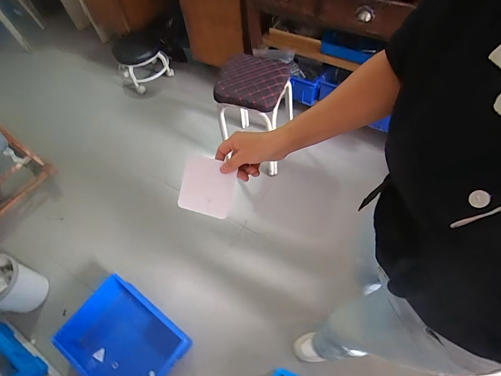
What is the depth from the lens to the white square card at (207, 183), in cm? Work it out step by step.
Edge pixels: (215, 159), (201, 214)
True size across the view ~ 9.3 cm
Size in pixels = sqrt((215 - 201)**2 + (214 - 159)**2) = 57 px
Focal length ~ 290 px
Distance from the camera = focal length * true size / size in pixels = 290 * 9.3 / 57 = 47.3 cm
